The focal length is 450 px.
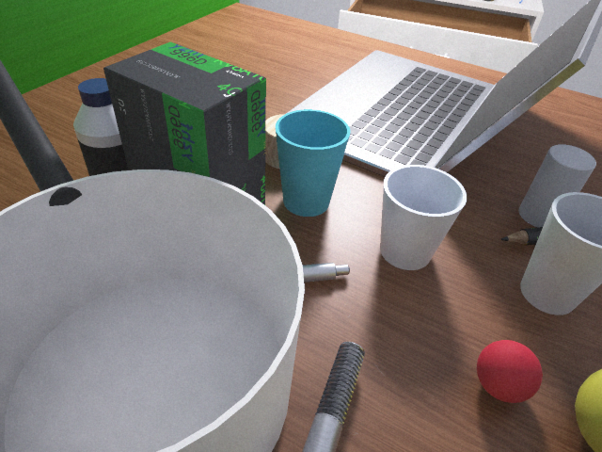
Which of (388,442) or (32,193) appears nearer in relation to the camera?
(388,442)

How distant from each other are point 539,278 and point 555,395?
0.302 feet

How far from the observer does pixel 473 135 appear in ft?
1.52

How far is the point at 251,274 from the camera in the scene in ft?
1.14

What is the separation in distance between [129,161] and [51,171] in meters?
0.09

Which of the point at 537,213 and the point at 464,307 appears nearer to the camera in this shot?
the point at 464,307

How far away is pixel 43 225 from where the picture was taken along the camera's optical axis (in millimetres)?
303

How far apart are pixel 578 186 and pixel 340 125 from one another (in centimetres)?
23.4

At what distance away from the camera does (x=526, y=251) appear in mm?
445

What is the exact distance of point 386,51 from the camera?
79.0 centimetres

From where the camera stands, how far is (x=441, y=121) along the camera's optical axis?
59.6 centimetres

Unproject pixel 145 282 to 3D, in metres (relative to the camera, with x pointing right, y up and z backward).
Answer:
(-0.132, -0.048, -0.385)

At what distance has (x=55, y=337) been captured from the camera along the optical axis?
34.1 centimetres

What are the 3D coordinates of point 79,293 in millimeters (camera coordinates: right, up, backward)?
(-173, -53, -354)

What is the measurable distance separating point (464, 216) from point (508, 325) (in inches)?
5.38

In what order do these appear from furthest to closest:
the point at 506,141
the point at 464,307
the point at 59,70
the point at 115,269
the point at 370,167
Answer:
the point at 59,70 → the point at 506,141 → the point at 370,167 → the point at 464,307 → the point at 115,269

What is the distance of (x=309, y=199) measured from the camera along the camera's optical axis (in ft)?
1.46

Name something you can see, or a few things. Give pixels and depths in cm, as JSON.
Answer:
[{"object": "cup", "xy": [566, 255], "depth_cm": 34.4}, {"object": "plug", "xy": [324, 271], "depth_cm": 39.3}, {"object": "bolt", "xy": [335, 399], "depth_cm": 29.8}, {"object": "box", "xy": [191, 116], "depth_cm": 30.3}]
